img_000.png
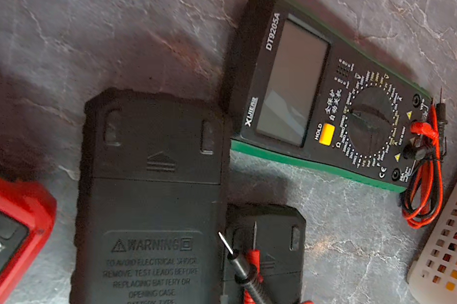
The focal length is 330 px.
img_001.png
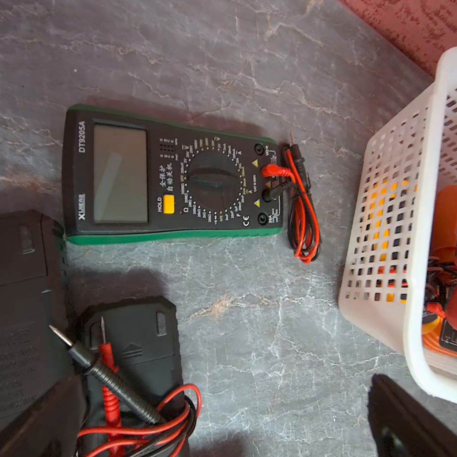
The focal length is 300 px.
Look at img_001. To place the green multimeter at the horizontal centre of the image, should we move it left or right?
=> Right.
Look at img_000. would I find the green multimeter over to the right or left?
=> Right.
